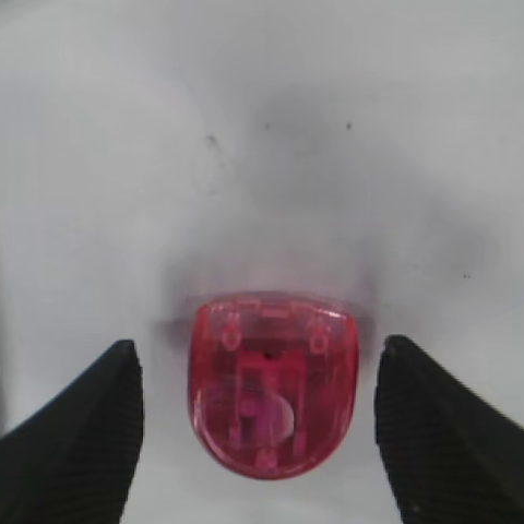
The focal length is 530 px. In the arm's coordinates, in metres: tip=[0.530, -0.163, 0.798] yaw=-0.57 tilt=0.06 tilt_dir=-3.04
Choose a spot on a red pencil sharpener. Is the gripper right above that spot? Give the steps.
Red pencil sharpener: at (274, 383)
Going straight down, the gripper lands at: (255, 353)
Error right in the picture ~ 0.004 m
Error up in the picture ~ -0.002 m
Picture right, in the arm's axes = (cos(yaw), sin(yaw)) = (cos(-0.57), sin(-0.57)) = (0.842, -0.540)
Picture up, in the arm's axes = (-sin(yaw), cos(yaw)) = (0.540, 0.842)
Move = error right * picture right + error up * picture up = 0.004 * (0.842, -0.540) + (-0.002) * (0.540, 0.842) = (0.002, -0.004) m
Goal = tip + move = (0.530, -0.163) + (0.002, -0.004) = (0.532, -0.167) m
Distance to move = sqrt(0.002**2 + (-0.004)**2) = 0.004 m
Lined up (within 0.02 m)? 0.004 < 0.02, so yes
